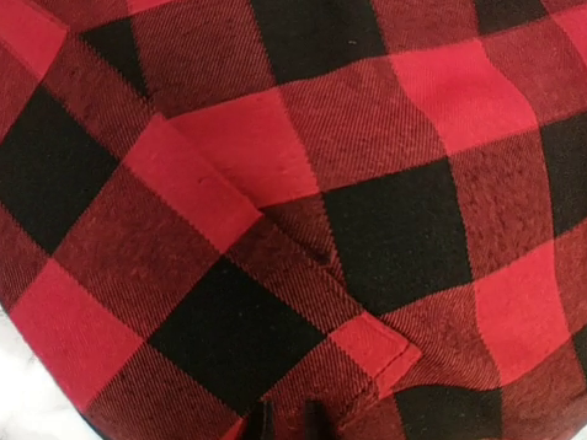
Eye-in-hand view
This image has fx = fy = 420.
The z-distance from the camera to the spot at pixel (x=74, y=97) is 4 inches.
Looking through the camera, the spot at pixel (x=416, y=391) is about 5 inches away.
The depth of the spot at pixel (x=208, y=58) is 5 inches.
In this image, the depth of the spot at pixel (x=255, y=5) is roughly 5 inches.
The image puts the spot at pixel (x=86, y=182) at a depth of 4 inches.
